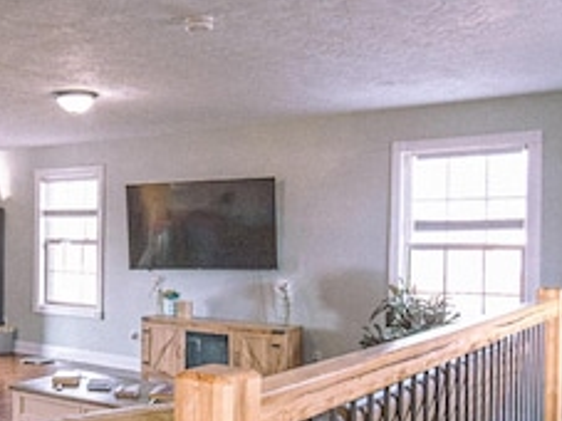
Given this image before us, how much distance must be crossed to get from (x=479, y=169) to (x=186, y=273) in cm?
266

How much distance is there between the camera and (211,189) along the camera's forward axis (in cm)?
686

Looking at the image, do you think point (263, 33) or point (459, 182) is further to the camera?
point (459, 182)

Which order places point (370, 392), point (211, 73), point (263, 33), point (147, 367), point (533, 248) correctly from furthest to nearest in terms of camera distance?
point (147, 367) > point (533, 248) > point (211, 73) > point (263, 33) > point (370, 392)

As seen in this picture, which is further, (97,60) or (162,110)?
(162,110)

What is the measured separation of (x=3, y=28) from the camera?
11.5 feet

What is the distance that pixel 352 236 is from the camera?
20.9ft

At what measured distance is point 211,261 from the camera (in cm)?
685

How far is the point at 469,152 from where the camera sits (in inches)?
236

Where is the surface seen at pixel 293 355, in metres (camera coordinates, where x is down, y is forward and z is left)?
(1.18, 6.38, -0.07)

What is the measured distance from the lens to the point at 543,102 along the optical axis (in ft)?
18.7

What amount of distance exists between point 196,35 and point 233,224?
3101 mm

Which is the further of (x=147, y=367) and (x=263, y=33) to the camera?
(x=147, y=367)

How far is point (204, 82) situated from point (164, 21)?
4.66 ft

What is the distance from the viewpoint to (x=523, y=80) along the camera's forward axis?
5192 millimetres

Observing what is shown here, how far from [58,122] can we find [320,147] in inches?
85.9

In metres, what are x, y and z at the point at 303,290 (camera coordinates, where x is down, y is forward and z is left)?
(0.67, 6.55, -0.15)

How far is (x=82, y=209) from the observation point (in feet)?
25.6

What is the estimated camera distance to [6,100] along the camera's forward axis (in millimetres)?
5280

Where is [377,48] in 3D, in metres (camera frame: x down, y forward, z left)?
(-0.82, 4.21, -0.45)

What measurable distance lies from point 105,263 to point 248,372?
21.2 feet

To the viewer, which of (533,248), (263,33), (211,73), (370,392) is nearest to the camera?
(370,392)

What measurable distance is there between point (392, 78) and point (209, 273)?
280 centimetres
